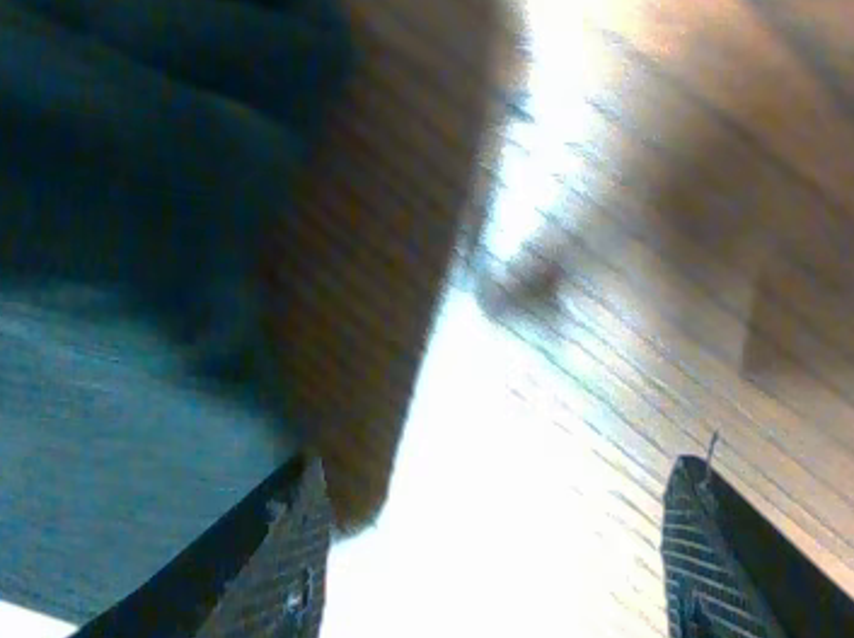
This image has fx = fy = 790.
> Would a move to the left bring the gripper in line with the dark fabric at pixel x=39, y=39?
Yes
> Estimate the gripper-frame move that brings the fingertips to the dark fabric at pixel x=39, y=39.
Left 57 mm / up 52 mm / forward 26 mm
